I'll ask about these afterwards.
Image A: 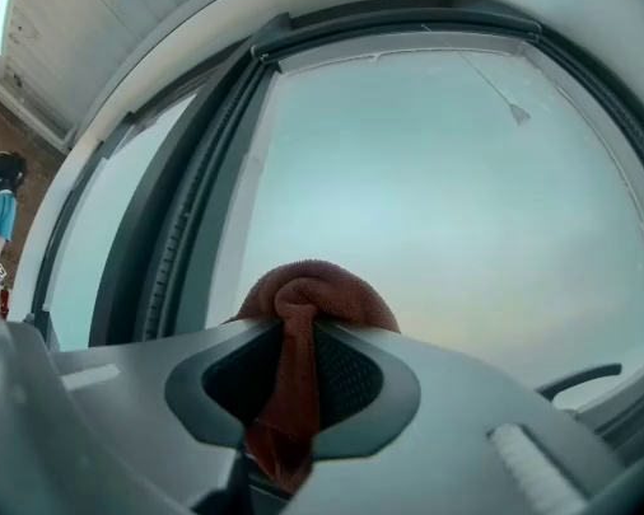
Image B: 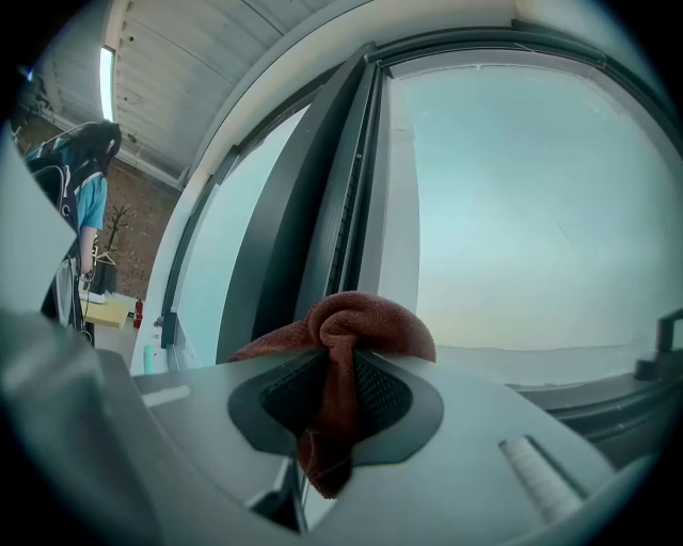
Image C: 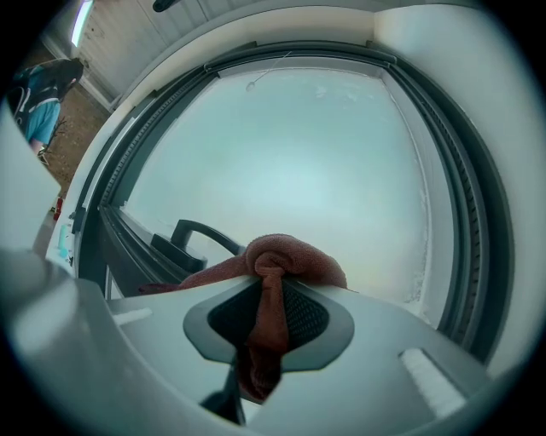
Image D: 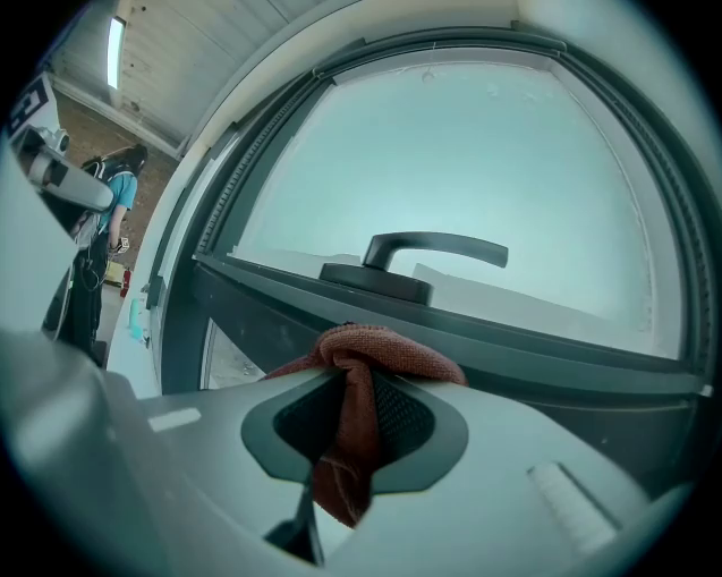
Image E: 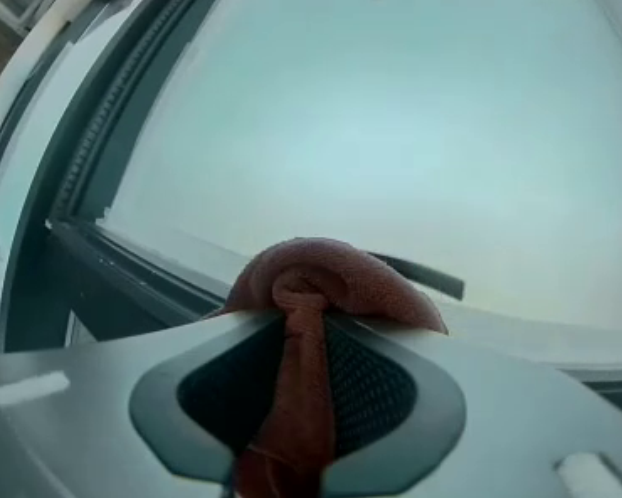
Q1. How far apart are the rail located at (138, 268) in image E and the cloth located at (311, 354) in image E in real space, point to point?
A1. Around 8.5 in

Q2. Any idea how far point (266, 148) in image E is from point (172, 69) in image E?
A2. Around 12.8 in

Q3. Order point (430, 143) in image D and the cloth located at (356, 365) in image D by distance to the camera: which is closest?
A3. The cloth located at (356, 365) in image D

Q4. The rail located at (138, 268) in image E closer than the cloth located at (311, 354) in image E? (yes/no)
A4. No

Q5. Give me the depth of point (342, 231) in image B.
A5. Around 5.6 in

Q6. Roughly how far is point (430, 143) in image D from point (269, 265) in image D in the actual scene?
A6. Around 13.3 in

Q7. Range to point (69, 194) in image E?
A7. Around 11.8 in

